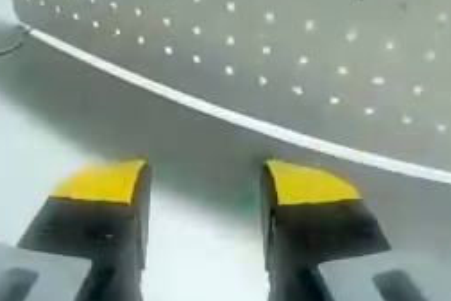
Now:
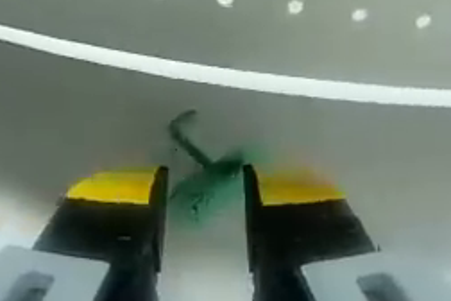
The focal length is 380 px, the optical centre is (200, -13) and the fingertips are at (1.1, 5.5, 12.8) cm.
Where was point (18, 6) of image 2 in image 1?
[143, 56]
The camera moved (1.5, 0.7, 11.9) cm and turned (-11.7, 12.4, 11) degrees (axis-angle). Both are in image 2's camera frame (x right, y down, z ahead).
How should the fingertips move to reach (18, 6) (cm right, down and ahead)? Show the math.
Same point in image 1: (143, 56)
Lens distortion: too large to triangulate
Estimated depth ≈ 17.5 cm
Right of the camera ≈ -9.1 cm
Down from the camera ≈ 0.9 cm
From the fingertips = (right, down, depth) − fingertips = (-9.1, 0.9, 17.5) − (1.1, 5.5, 12.8) = (-10.2, -4.6, 4.7) cm
Would closing now pinch that exact spot? no
